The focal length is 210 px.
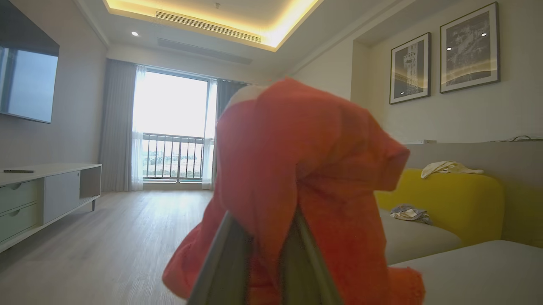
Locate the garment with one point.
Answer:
(306, 148)

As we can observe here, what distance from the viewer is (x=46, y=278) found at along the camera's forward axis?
98.1 cm

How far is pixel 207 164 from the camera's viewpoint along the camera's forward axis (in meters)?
3.66

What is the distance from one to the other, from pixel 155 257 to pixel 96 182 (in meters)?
1.23

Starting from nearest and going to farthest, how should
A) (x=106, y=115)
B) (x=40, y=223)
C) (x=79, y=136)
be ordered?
(x=40, y=223) < (x=79, y=136) < (x=106, y=115)

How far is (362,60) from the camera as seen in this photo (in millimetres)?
2536

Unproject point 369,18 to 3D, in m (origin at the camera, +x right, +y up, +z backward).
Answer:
(1.109, 1.442, -2.277)

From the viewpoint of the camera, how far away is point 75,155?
7.396 feet

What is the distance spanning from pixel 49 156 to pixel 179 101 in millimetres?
2012

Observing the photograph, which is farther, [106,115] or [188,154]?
[188,154]

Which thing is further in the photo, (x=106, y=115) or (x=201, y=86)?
(x=201, y=86)

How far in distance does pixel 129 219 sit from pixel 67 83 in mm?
1514

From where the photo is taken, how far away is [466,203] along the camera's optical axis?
3.666 feet

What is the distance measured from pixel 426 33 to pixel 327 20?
1065 mm

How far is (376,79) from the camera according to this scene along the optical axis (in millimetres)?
2460

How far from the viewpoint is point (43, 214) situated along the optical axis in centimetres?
122.9

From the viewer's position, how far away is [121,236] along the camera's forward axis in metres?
1.57

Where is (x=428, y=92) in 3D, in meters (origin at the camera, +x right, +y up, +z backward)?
(1.477, 0.507, -1.900)
